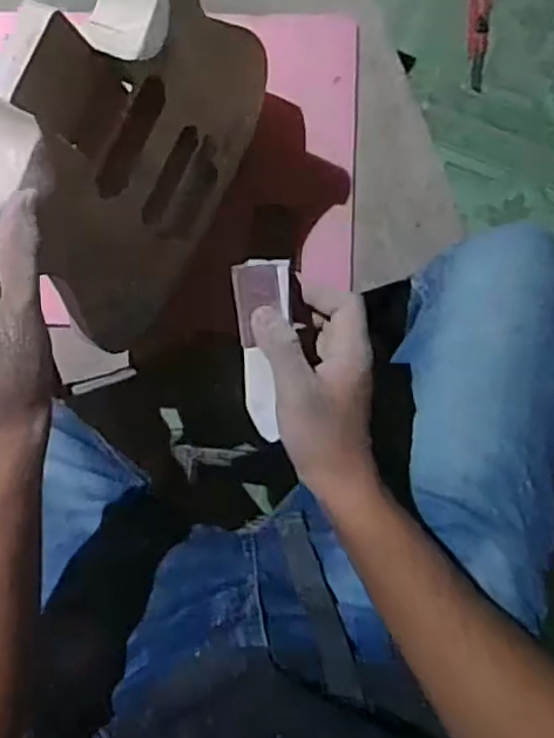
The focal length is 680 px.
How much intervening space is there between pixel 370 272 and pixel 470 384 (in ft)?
0.58

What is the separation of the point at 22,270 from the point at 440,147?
0.94 metres

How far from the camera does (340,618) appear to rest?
0.52 metres

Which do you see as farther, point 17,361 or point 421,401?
point 421,401

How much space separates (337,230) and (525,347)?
0.21 meters

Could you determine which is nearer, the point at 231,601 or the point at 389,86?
the point at 231,601

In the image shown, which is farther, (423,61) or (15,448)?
(423,61)

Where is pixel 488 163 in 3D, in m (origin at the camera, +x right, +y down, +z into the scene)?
(0.336, -0.332, 1.108)

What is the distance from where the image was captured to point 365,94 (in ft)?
2.26

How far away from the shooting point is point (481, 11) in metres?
1.09

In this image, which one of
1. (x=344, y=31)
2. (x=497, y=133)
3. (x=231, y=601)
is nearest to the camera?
(x=231, y=601)

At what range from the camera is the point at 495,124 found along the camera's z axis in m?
1.10

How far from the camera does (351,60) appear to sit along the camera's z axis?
2.235 feet

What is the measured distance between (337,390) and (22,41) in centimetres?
26.6

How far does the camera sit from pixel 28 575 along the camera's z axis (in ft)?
1.35

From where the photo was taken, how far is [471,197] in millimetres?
1134

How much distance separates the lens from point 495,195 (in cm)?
111.3

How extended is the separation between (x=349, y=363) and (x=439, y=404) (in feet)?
0.53

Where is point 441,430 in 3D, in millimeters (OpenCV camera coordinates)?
(129, 45, 573)

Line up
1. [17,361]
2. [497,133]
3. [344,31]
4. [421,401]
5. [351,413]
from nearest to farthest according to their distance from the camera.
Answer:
1. [17,361]
2. [351,413]
3. [421,401]
4. [344,31]
5. [497,133]

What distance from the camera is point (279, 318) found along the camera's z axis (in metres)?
0.43

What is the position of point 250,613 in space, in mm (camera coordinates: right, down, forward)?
(-21, 173, 517)

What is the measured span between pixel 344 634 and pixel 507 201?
812 millimetres
